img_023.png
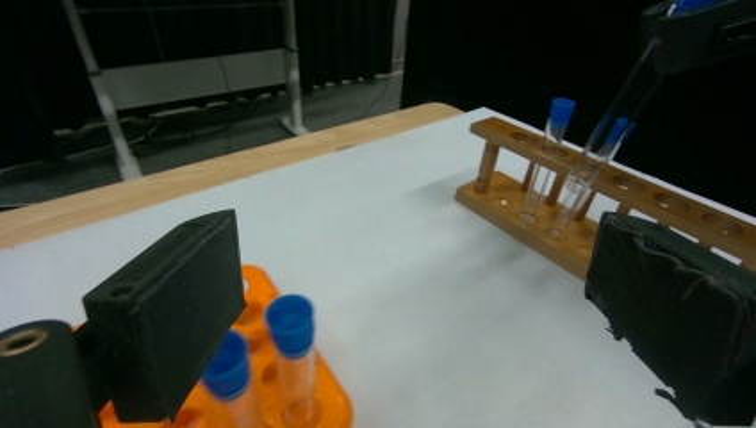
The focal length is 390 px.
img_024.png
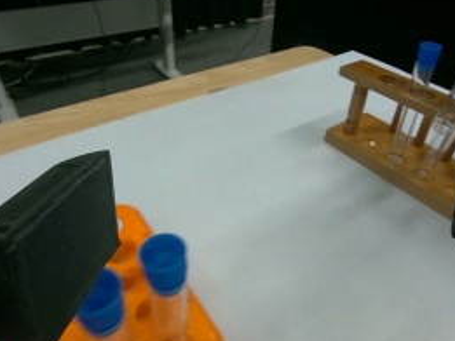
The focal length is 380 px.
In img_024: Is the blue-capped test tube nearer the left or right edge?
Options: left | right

right

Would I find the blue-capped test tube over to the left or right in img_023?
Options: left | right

right

